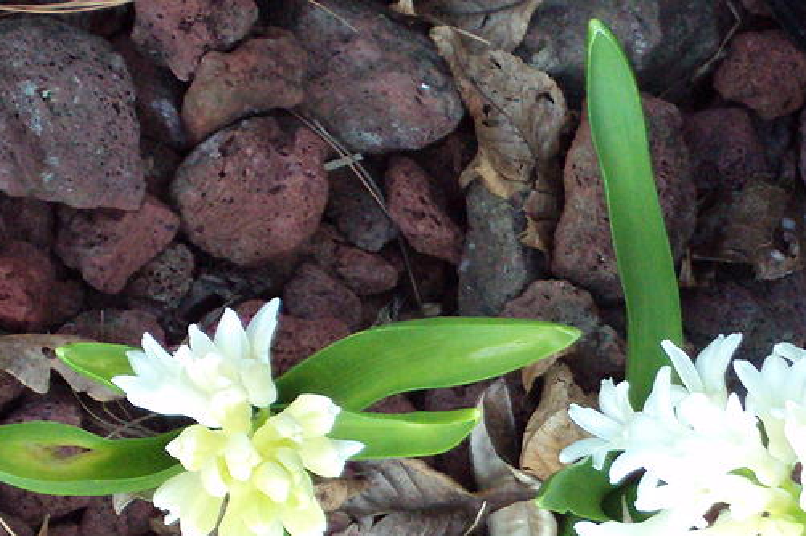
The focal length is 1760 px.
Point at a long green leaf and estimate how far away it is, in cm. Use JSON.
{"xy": [631, 209], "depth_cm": 43.5}
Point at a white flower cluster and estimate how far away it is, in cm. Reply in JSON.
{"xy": [761, 496], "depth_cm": 36.8}
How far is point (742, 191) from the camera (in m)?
0.54
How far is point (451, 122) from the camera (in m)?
0.50
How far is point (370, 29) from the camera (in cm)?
49.1
